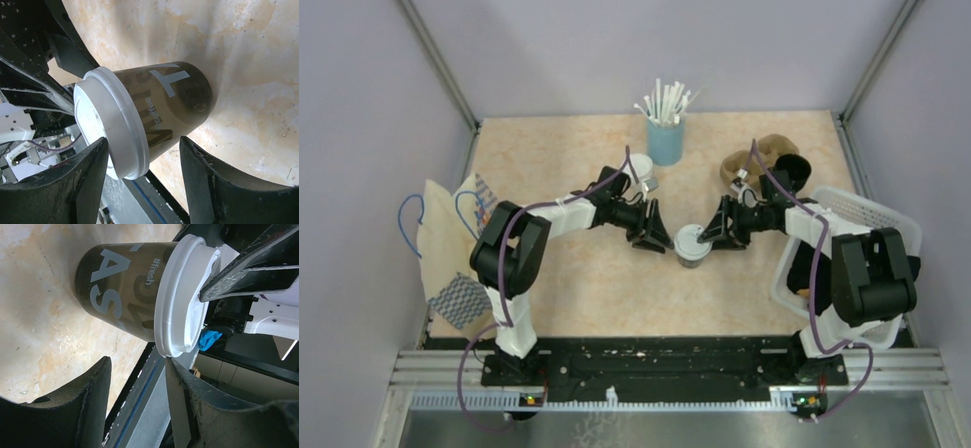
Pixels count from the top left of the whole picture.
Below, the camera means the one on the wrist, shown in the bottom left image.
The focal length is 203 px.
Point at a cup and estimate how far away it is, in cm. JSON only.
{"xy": [123, 285], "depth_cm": 14.0}
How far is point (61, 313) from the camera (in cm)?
17.2
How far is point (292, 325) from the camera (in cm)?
38.1
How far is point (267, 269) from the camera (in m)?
0.15
